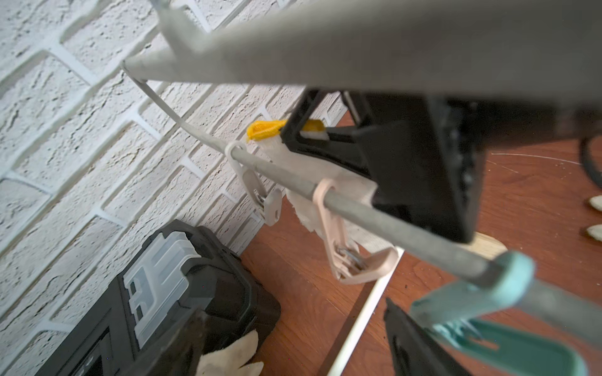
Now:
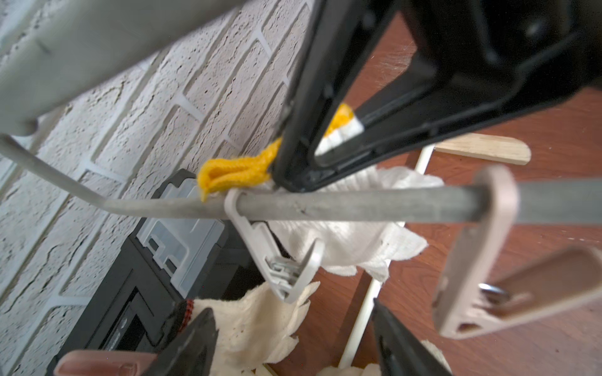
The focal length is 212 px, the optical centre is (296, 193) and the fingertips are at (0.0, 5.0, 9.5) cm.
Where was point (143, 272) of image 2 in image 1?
[118, 313]
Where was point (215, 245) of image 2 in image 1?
[176, 302]
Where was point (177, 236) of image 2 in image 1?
[151, 285]
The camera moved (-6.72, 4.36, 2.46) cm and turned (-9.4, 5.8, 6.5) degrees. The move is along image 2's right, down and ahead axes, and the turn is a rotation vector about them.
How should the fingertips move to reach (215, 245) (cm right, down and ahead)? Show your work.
Same point in image 1: (176, 302)
Lens distortion: small
Corrected for the turn = (176, 302) rotated by (9.4, -5.8, -6.5) degrees = (168, 280)
Parallax in x = 168 - 215 = -47 px
Pixels from centre = 168 - 296 = -128 px
Depth = (focal length * move right - pixels from centre * move ahead) / parallax = (212 * (-6.72) - (-128) * 2.46) / (-47) = (-1424.64 - (-314.88)) / (-47) = -1109.76 / (-47) = 23.6 cm
Right of the camera ~ -9.0 cm
Down from the camera ~ 5.3 cm
From the fingertips = (right, down, depth) - fingertips = (-9.0, 5.3, 23.6) - (0.0, 5.0, 9.5) = (-9.0, 0.3, 14.1) cm
Would the fingertips close on that exact spot? no
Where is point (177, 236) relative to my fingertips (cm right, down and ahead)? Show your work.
Same point in image 1: (151, 285)
Lens distortion: small
Corrected for the turn = (151, 285) rotated by (9.4, -5.8, -6.5) degrees = (138, 268)
Parallax in x = 138 - 177 = -39 px
Pixels from centre = 138 - 296 = -158 px
Depth = (focal length * move right - pixels from centre * move ahead) / parallax = (212 * (-6.72) - (-158) * 2.46) / (-39) = (-1424.64 - (-388.68)) / (-39) = -1035.96 / (-39) = 26.6 cm
Right of the camera ~ -15.0 cm
Down from the camera ~ 4.9 cm
From the fingertips = (right, down, depth) - fingertips = (-15.0, 4.9, 26.6) - (0.0, 5.0, 9.5) = (-15.0, -0.1, 17.1) cm
Would the fingertips close on that exact spot? no
